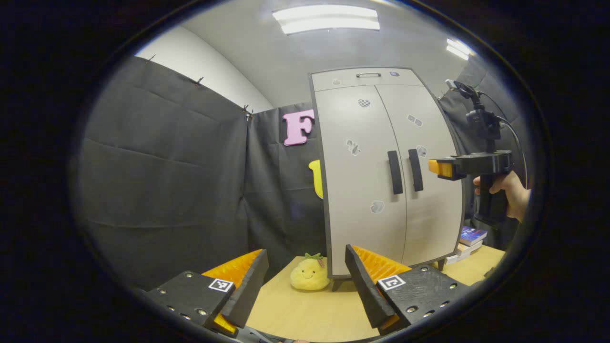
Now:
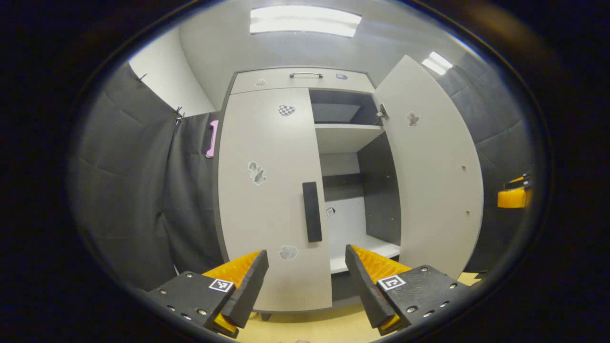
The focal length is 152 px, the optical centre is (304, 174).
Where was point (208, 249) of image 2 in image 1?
[286, 226]
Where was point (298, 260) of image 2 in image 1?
[384, 212]
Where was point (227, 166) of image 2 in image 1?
[330, 144]
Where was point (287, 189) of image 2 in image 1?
[374, 157]
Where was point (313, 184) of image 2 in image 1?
[395, 152]
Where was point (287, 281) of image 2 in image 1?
[373, 233]
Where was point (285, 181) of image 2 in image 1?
[374, 153]
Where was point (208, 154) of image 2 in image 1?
[286, 143]
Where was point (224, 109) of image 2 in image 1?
[315, 104]
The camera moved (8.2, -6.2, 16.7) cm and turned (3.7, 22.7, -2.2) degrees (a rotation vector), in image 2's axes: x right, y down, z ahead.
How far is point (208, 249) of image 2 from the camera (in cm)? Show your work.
Same point in image 1: (286, 226)
Lens distortion: too large to triangulate
Estimated depth ≈ 75.4 cm
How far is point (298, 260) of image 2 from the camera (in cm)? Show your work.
Same point in image 1: (384, 212)
Lens distortion: too large to triangulate
Estimated depth ≈ 32.0 cm
